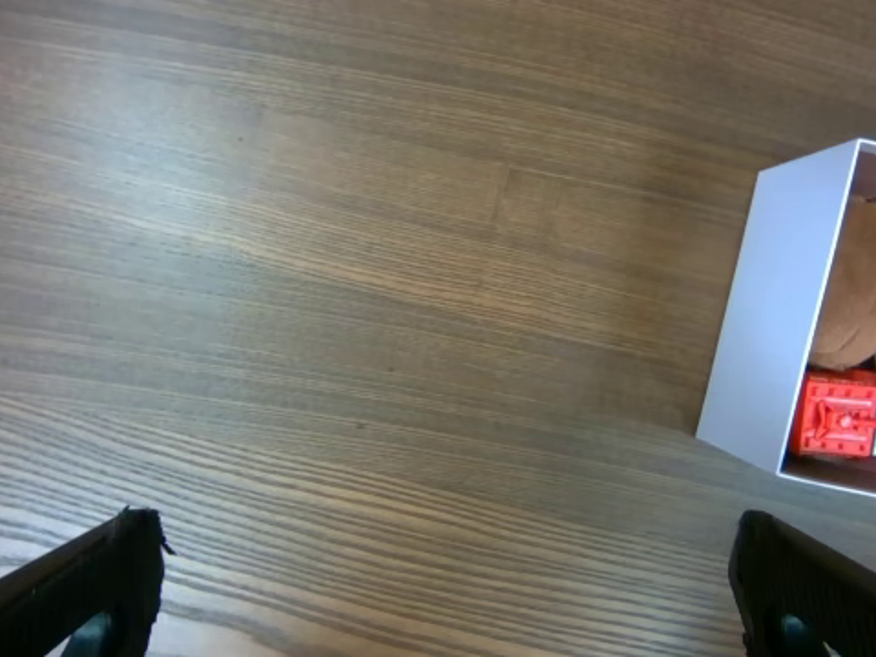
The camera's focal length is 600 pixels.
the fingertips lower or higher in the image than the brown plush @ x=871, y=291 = lower
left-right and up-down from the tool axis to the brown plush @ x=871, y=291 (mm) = right by 236; down by 54
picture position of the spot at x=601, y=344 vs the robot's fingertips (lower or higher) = higher
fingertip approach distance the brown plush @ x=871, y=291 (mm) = 236
